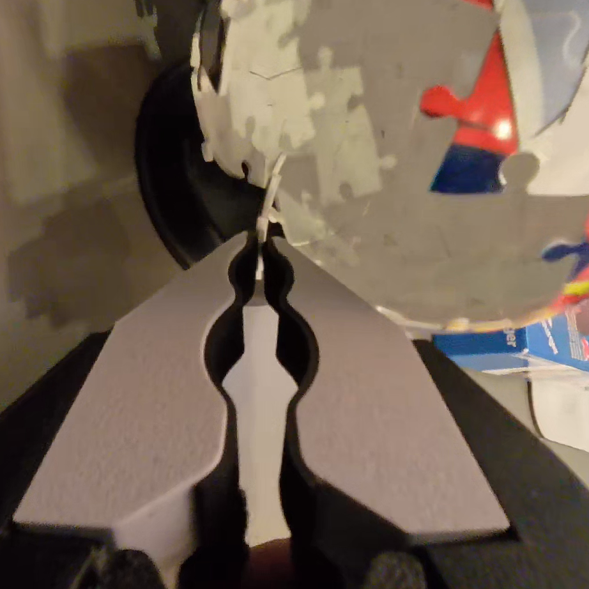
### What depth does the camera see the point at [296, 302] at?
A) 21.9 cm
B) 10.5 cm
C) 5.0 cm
B)

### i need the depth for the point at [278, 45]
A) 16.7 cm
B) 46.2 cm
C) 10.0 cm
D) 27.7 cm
C)

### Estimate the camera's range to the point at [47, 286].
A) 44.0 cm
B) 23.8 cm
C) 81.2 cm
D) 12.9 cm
D)

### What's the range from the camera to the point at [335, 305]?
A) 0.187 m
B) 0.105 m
B)

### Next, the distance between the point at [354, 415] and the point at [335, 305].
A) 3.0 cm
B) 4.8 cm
A)

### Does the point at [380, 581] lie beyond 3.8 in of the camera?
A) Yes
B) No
B)

